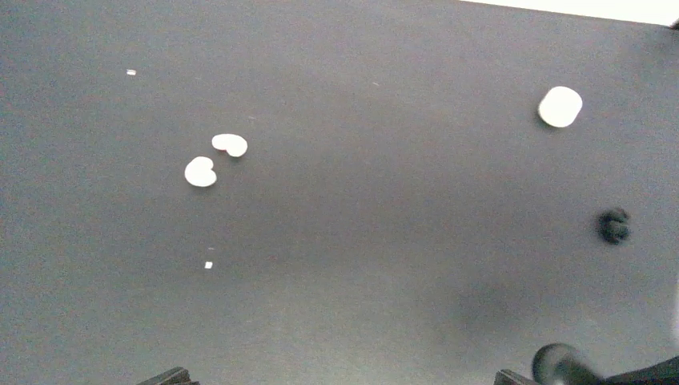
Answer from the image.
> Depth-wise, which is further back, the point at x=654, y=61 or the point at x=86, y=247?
the point at x=654, y=61
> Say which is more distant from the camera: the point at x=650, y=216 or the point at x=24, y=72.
the point at x=650, y=216
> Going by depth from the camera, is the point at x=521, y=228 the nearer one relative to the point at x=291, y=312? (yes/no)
no
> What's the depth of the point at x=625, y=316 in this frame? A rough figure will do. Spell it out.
thirty-five centimetres
